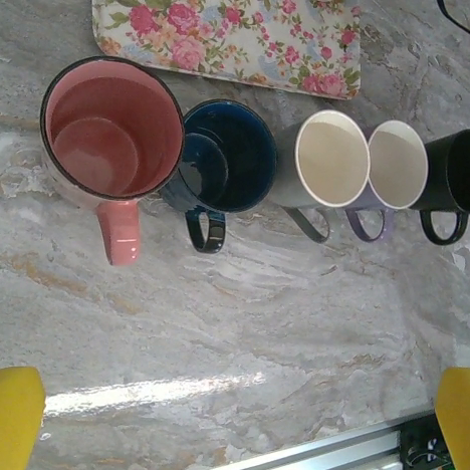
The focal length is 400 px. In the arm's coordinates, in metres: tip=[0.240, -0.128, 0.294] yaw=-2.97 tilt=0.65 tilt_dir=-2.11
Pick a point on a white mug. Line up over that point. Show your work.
White mug: pixel (323, 151)
Spot straight below the gripper: (96, 290)
Offset right in the image ~ 0.190 m
Offset up in the image ~ 0.128 m
Image right, in the arm's axes = (cos(yaw), sin(yaw)) = (cos(-2.97), sin(-2.97)) = (-0.985, -0.171)
Image up, in the arm's axes = (-sin(yaw), cos(yaw)) = (0.171, -0.985)
Move = offset right * image right + offset up * image up = 0.190 * (-0.985, -0.171) + 0.128 * (0.171, -0.985) = (-0.165, -0.159) m
Target = tip + move = (0.240, -0.128) + (-0.165, -0.159) = (0.075, -0.287) m
Length of the move = sqrt((-0.165)**2 + (-0.159)**2) = 0.229 m
Lined up before the move (within 0.02 m)? 0.229 >= 0.02, so no
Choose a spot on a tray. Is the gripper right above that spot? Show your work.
Tray: pixel (296, 45)
Spot straight below the gripper: (96, 290)
Offset right in the image ~ 0.205 m
Offset up in the image ~ 0.263 m
Image right, in the arm's axes = (cos(yaw), sin(yaw)) = (cos(-2.97), sin(-2.97)) = (-0.985, -0.171)
Image up, in the arm's axes = (-sin(yaw), cos(yaw)) = (0.171, -0.985)
Move = offset right * image right + offset up * image up = 0.205 * (-0.985, -0.171) + 0.263 * (0.171, -0.985) = (-0.157, -0.294) m
Target = tip + move = (0.240, -0.128) + (-0.157, -0.294) = (0.083, -0.422) m
Length of the move = sqrt((-0.157)**2 + (-0.294)**2) = 0.333 m
Lined up (within 0.02 m)? 0.333 >= 0.02, so no
